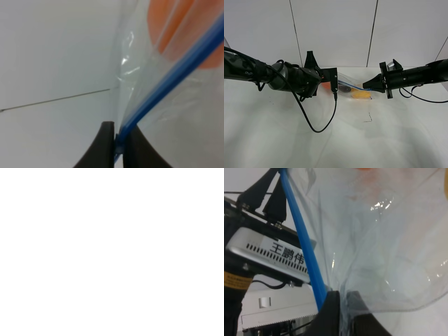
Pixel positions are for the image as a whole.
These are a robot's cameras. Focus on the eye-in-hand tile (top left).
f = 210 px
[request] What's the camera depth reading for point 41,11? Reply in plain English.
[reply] It's about 296 millimetres away.
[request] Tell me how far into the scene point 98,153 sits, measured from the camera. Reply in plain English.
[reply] It's roughly 88 millimetres from the lens.
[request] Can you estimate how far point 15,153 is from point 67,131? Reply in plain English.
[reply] About 90 millimetres, straight-line.
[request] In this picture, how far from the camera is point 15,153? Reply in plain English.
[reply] The depth is 357 millimetres.
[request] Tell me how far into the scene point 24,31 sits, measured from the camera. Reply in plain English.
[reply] It's about 308 millimetres away.
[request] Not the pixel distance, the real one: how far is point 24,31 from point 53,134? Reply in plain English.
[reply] Roughly 174 millimetres.
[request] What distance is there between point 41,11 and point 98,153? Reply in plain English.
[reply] Looks like 262 millimetres.
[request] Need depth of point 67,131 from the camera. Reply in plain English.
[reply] It's roughly 365 millimetres from the lens.
